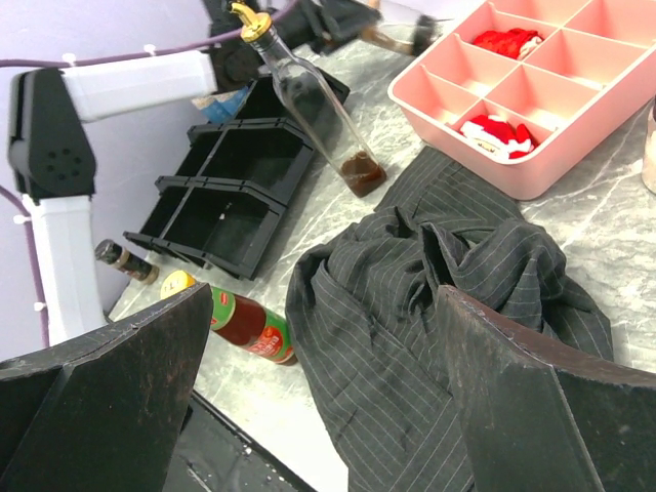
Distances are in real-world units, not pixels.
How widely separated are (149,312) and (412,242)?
34.7cm

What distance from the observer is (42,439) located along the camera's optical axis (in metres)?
0.066

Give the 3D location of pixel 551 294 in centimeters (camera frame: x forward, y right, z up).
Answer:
(35.3, 19.0, -4.4)

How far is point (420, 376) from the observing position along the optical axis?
0.379 m

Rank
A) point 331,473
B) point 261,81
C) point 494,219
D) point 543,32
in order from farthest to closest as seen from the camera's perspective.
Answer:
point 261,81 → point 543,32 → point 494,219 → point 331,473

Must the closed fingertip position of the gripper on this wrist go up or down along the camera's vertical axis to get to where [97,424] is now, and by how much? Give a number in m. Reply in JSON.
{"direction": "down", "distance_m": 0.018}

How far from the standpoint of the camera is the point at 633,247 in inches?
14.61

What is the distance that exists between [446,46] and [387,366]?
1.365 feet

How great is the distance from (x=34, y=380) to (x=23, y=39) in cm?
79.6

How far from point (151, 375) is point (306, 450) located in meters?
0.382

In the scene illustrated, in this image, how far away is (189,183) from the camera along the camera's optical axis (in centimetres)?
67.4

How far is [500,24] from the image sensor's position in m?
0.528

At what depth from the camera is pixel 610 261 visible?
375mm

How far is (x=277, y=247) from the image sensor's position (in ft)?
2.014

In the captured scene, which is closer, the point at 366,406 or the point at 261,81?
the point at 366,406

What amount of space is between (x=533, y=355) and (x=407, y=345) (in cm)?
33.4

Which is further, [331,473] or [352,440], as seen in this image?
[331,473]

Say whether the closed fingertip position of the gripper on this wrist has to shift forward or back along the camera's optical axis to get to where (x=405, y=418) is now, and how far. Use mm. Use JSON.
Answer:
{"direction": "forward", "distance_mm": 218}

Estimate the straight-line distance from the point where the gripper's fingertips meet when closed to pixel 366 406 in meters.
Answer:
0.269

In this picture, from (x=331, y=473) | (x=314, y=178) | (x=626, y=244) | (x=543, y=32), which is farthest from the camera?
(x=314, y=178)

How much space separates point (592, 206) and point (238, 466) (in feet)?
1.582

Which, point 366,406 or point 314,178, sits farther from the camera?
point 314,178

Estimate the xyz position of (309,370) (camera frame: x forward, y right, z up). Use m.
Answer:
(0.425, -0.029, -0.133)

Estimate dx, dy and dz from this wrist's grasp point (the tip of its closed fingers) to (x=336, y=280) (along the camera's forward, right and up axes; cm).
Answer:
(30.4, 0.6, -2.2)

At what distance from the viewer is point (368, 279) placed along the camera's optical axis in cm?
44.6

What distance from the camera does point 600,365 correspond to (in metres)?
0.075

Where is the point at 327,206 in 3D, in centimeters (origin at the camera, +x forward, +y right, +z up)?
(60.4, -1.3, 5.7)
